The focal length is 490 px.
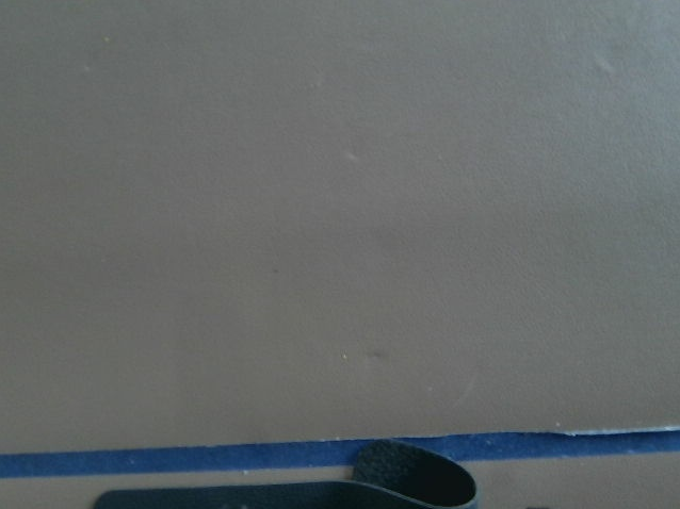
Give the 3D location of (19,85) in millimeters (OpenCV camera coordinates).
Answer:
(-124, -66, 191)

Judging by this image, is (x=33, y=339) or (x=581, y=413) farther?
(x=33, y=339)

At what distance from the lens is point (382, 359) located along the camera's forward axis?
0.584 ft

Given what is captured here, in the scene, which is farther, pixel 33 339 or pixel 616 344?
pixel 33 339

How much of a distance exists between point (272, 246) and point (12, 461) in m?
0.139

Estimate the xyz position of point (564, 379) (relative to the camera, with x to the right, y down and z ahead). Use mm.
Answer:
(78, 43, 171)

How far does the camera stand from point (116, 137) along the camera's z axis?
0.187 meters

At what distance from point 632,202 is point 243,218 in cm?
13.5

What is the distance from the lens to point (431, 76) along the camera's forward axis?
172 millimetres

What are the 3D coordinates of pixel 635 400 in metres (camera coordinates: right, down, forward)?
(0.101, 0.050, 0.168)

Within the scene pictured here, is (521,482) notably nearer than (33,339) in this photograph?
Yes

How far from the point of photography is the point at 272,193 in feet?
0.593

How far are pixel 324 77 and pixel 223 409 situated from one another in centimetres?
12.8

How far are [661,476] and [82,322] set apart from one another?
8.54 inches

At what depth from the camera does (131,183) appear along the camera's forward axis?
18.7 cm

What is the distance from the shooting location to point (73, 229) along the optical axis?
0.191 meters

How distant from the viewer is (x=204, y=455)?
0.615 ft

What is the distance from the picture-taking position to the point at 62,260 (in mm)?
192

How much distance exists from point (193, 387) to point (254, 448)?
3.3 cm

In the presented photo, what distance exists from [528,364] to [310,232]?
0.090 m

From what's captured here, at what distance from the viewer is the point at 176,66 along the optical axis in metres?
0.183
